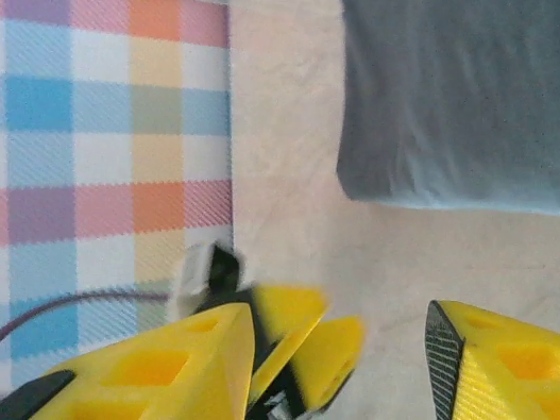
> What's the fingertip-to-target distance if the target is the fabric at <478, 96> in m? A rough figure will do.
0.21 m
